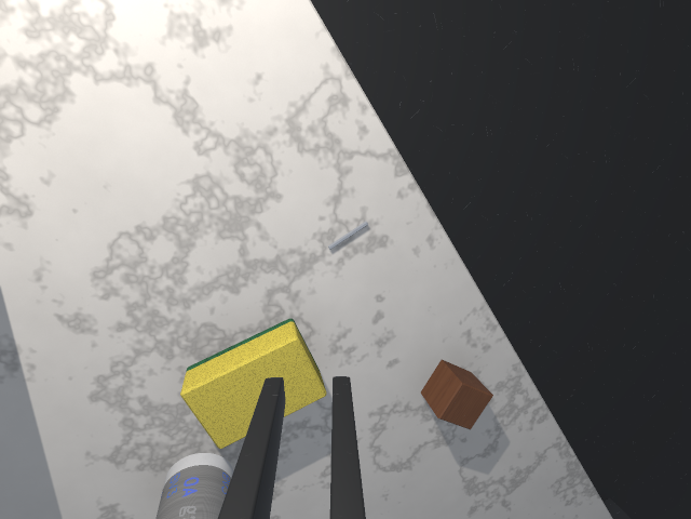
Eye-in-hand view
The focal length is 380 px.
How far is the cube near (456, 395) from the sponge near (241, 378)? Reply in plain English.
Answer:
I get 20.4 centimeters.
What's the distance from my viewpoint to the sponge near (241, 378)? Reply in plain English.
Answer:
31.6 centimeters or so.
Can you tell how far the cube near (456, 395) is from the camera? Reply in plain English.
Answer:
Close to 37.2 centimeters.
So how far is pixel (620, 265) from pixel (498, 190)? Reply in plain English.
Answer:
That's roughly 55.5 centimeters.
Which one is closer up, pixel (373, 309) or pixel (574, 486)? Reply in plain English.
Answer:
Pixel (373, 309) sits closer.
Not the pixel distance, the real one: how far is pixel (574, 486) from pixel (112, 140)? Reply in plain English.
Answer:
Estimated: 67.9 centimeters.
